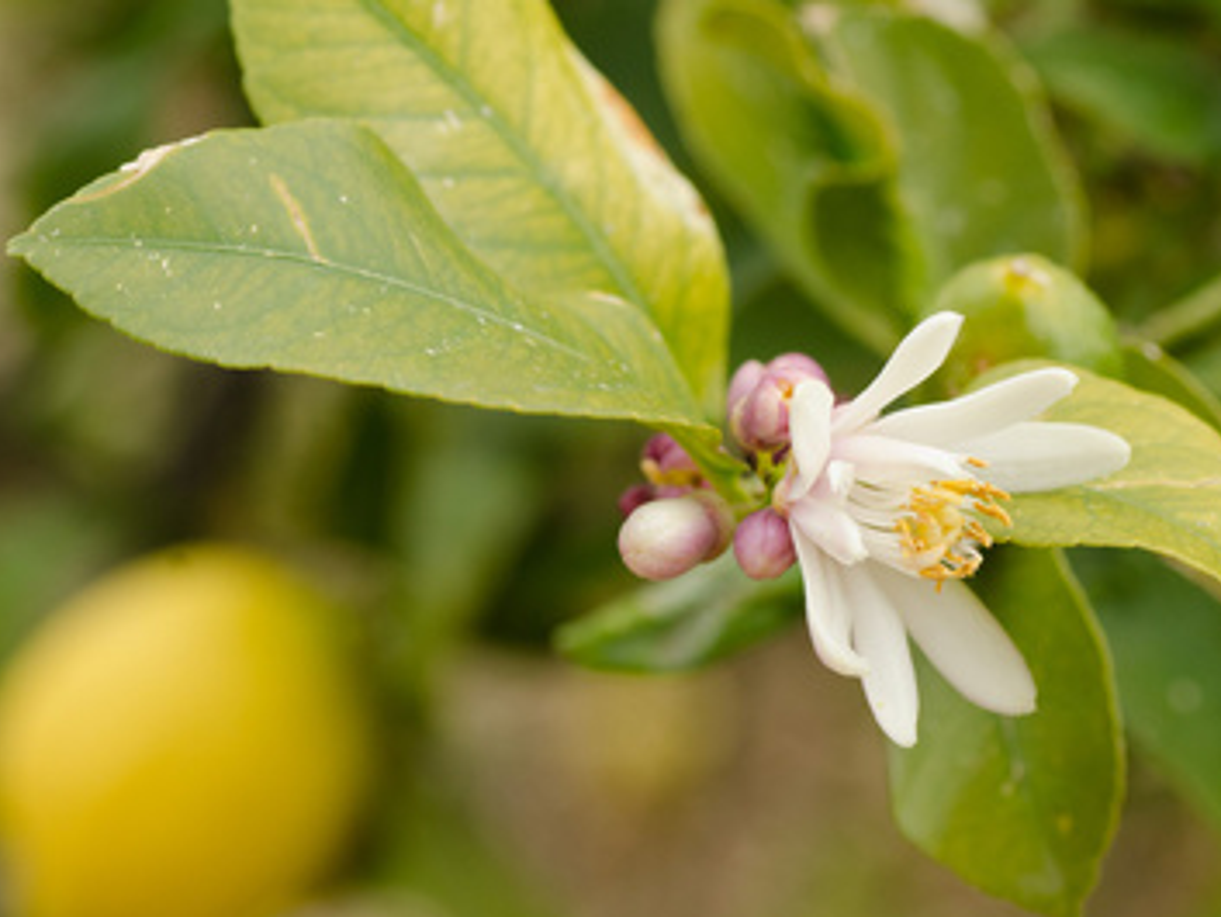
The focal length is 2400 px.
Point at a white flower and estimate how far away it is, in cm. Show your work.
Pixel: (921, 520)
Endpoints: (880, 724), (959, 316)
Apparent size = sqrt((959 - 880)**2 + (724 - 316)**2) = 416 px
Actual size ~ 4.1 cm
Depth = focal length * actual size / apparent size = 2400 * 4.1 / 416 = 23.7 cm
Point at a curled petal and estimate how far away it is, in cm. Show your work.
Pixel: (980, 410)
Endpoints: (873, 434), (1073, 382)
Apparent size = sqrt((1073 - 873)**2 + (434 - 382)**2) = 207 px
Actual size ~ 2.0 cm
Depth = focal length * actual size / apparent size = 2400 * 2.0 / 207 = 23.2 cm
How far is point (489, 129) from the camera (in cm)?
25.9
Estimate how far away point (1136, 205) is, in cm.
40.4
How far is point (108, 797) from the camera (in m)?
0.440
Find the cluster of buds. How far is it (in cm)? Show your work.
Pixel: (693, 506)
Endpoints: (652, 579), (804, 358)
Apparent size = sqrt((804 - 652)**2 + (579 - 358)**2) = 268 px
Actual size ~ 2.7 cm
Depth = focal length * actual size / apparent size = 2400 * 2.7 / 268 = 24.2 cm
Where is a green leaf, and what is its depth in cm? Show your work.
Pixel: (337, 282)
Endpoints: (60, 205), (683, 378)
Apparent size = sqrt((683 - 60)**2 + (378 - 205)**2) = 647 px
Actual size ~ 6.1 cm
Depth = focal length * actual size / apparent size = 2400 * 6.1 / 647 = 22.6 cm
